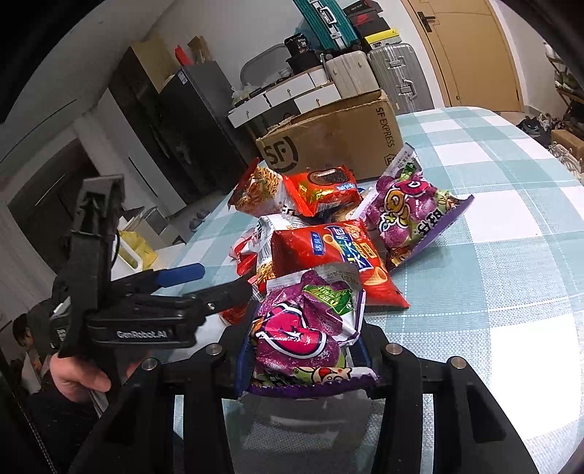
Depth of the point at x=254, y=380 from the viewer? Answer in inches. 3.2 in.
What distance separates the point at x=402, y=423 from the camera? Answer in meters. 0.043 m.
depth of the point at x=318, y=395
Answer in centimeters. 7.0 cm.
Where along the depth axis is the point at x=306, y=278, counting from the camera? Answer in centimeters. 10.8 cm.
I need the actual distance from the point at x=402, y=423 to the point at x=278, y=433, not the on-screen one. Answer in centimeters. 11.8 cm.
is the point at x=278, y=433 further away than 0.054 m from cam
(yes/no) Yes.
